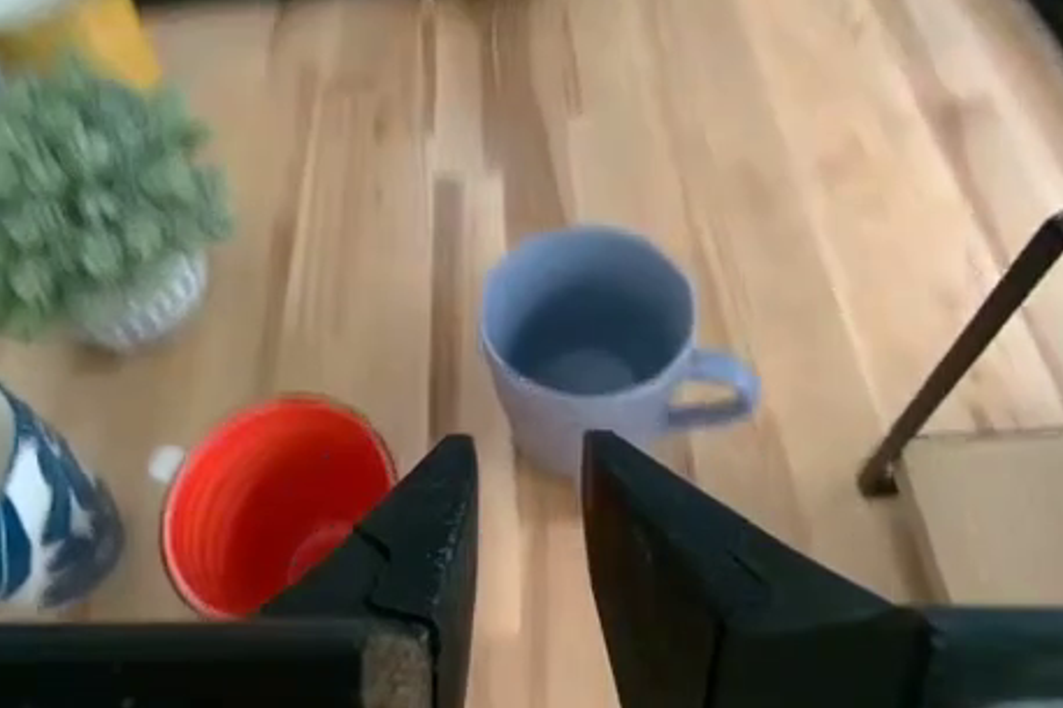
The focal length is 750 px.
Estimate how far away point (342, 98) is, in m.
0.541
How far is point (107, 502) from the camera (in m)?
0.358
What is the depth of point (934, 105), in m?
0.472
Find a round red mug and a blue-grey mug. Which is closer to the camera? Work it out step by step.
Round red mug: at (284, 481), depth ≈ 31.9 cm
Blue-grey mug: at (593, 354), depth ≈ 39.3 cm
Compare the depths: 31.9 < 39.3
Answer: round red mug
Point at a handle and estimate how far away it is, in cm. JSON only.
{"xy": [716, 367], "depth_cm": 29.9}
